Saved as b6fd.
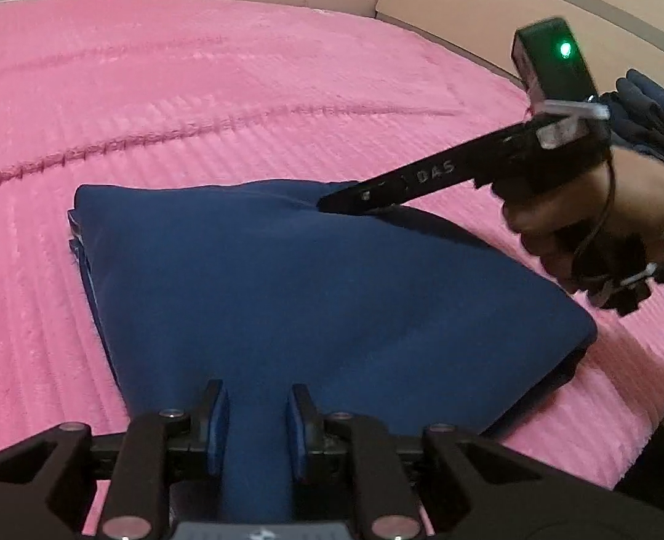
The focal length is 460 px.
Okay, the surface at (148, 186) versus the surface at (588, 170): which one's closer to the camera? surface at (588, 170)
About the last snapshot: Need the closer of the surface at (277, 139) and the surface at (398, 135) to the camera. surface at (277, 139)
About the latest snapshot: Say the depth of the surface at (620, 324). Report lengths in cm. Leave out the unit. 33.2
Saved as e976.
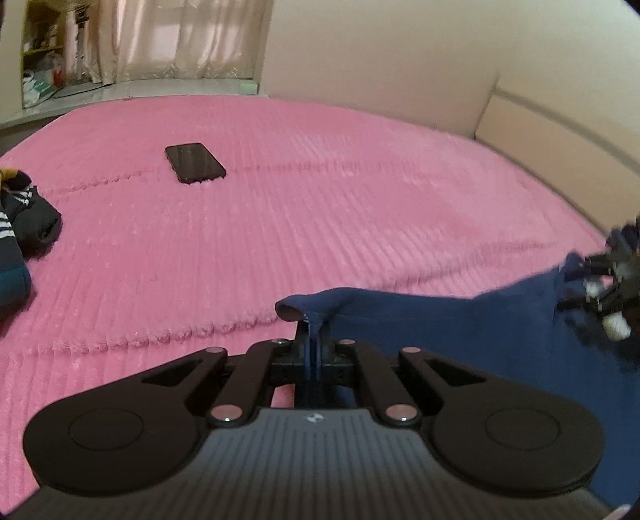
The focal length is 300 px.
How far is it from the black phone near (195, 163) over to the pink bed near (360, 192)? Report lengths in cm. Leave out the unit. 26.9
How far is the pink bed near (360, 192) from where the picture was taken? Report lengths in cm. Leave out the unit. 45.2
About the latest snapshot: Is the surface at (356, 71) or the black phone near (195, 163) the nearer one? black phone near (195, 163)
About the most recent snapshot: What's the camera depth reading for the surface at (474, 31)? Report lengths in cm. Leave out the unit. 99.3
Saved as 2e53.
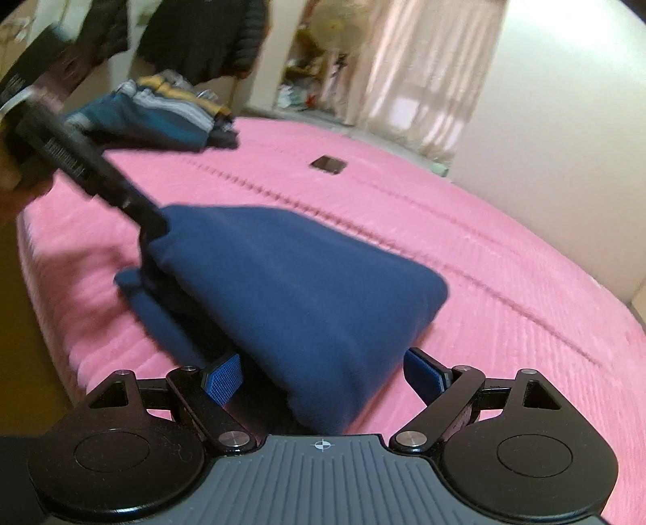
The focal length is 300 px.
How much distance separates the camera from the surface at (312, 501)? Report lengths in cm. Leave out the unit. 4.1
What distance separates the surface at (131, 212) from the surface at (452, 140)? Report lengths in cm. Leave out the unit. 199.8
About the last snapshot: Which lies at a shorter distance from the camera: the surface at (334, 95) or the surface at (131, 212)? surface at (131, 212)
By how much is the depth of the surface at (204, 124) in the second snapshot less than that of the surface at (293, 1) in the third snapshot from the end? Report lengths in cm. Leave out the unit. 70.6
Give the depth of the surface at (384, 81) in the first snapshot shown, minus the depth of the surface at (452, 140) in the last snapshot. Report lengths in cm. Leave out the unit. -99.9
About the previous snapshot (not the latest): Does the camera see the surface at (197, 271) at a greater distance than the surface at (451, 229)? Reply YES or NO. NO
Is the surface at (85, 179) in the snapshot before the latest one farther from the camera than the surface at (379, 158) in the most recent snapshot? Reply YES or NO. NO
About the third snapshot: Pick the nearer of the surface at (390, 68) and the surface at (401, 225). surface at (401, 225)
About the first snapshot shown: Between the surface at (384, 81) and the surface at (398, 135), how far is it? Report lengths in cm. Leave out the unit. 23.7
